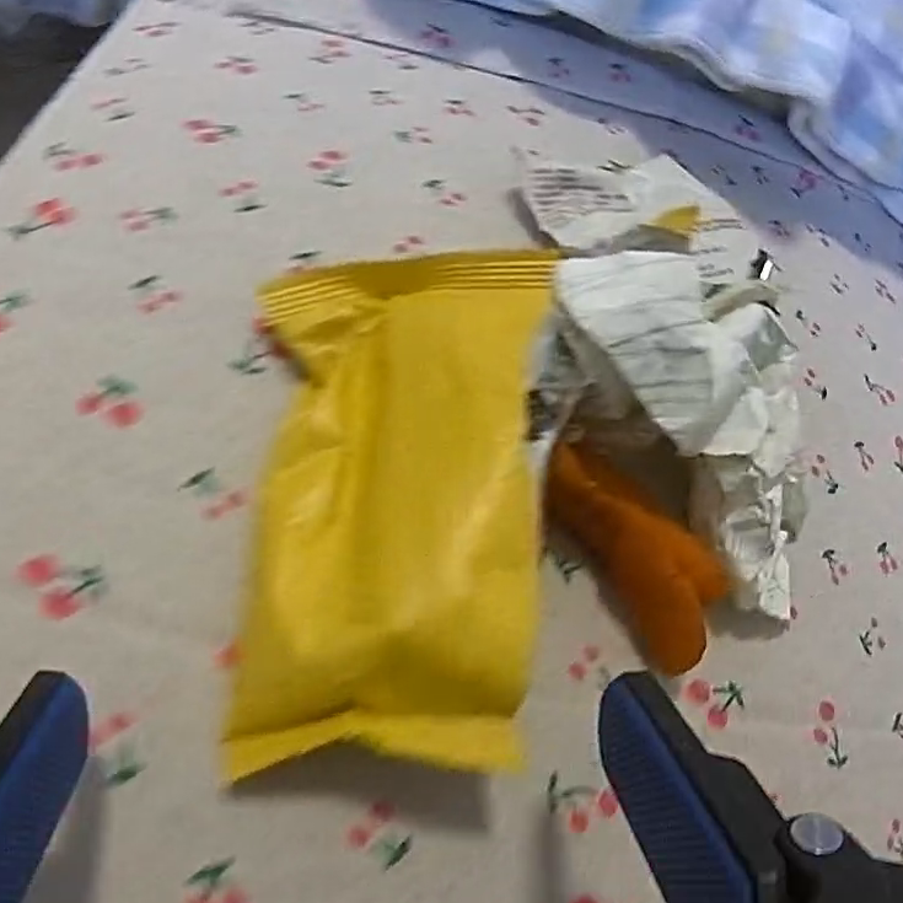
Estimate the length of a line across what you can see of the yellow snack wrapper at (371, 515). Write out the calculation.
True size ~ 5.4 cm
Edges: (258, 510), (538, 523)
Size in the image = sqrt((538 - 258)**2 + (523 - 510)**2) = 280 px
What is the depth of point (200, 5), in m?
0.268
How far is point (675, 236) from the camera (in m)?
0.159
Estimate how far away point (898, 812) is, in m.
0.156
